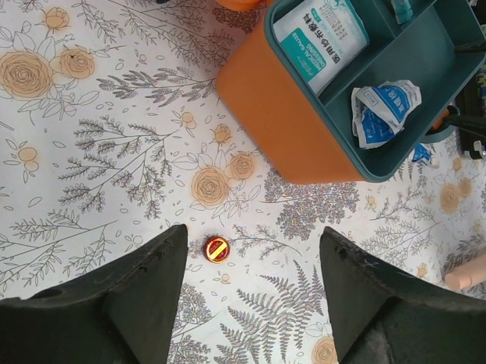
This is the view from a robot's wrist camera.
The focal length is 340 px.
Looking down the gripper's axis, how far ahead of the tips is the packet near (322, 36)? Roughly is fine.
18 centimetres

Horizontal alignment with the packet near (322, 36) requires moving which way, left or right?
right

